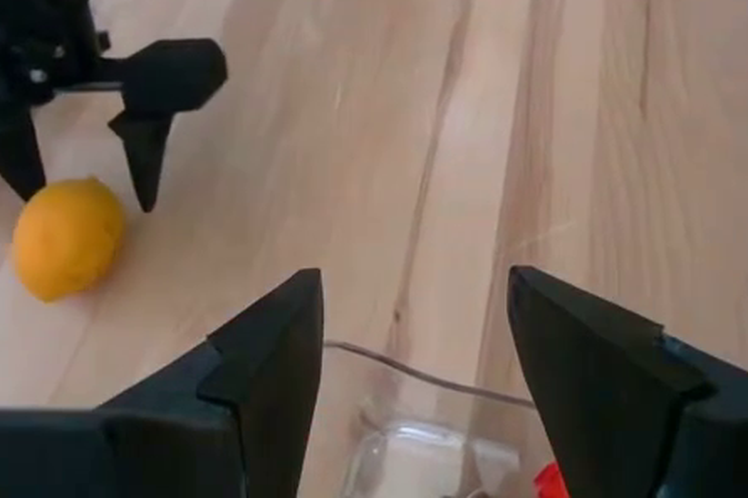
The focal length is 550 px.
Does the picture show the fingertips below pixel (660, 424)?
no

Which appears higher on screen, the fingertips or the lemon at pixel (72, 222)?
the lemon at pixel (72, 222)

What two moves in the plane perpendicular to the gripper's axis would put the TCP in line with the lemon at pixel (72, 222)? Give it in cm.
18.9 centimeters left, 7.0 centimeters down

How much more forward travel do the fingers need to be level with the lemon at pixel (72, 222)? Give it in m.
about 0.211 meters

